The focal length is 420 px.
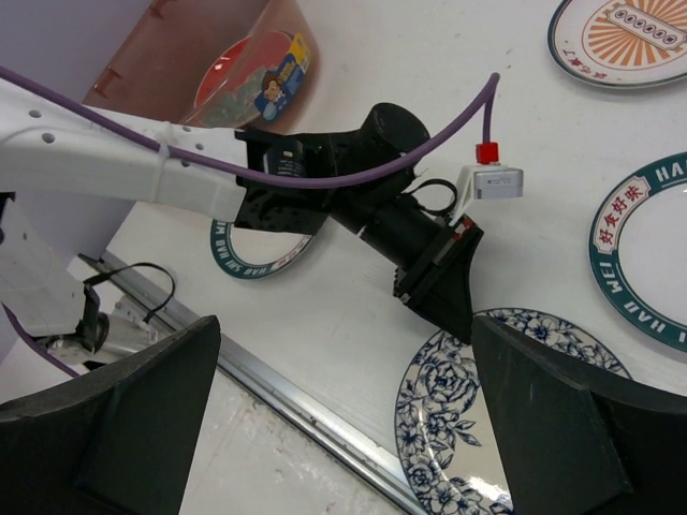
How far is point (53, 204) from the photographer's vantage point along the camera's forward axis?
73.6 centimetres

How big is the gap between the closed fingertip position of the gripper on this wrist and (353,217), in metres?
0.245

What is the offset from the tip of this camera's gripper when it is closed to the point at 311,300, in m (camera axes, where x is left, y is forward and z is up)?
(0.045, 0.391, -0.028)

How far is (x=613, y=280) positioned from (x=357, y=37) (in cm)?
55.4

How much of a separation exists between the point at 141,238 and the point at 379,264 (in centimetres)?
47.2

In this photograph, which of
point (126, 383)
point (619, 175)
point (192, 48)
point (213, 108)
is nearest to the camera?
point (126, 383)

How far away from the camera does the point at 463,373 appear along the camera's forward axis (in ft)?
1.393

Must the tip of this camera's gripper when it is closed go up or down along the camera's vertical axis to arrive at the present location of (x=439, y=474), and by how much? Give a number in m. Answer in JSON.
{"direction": "down", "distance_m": 0.181}

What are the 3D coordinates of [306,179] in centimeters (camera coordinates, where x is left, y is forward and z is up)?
(3.4, 33.5, 6.4)

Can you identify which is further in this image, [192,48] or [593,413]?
[192,48]

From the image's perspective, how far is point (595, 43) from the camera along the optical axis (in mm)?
506

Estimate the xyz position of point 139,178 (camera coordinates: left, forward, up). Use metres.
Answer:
(0.155, 0.310, 0.061)

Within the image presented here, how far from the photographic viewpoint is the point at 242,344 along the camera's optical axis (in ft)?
1.845

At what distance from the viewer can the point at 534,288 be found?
0.430 m

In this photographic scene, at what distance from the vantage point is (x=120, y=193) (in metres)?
0.317

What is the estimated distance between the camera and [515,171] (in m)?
0.370

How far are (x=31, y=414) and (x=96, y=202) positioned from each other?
2.770ft

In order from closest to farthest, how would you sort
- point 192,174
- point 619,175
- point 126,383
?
point 126,383
point 192,174
point 619,175

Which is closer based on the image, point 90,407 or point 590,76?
point 90,407

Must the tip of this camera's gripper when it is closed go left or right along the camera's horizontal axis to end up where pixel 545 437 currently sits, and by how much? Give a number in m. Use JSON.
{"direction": "right", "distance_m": 0.046}

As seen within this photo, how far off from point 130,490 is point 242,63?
56.6 cm

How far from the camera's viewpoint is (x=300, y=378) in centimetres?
50.6

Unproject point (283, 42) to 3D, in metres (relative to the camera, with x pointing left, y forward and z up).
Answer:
(0.093, 0.603, 0.314)

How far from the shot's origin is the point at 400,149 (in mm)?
333

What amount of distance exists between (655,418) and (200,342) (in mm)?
114

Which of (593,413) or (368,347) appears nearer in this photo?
(593,413)

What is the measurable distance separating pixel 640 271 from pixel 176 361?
42.8 centimetres
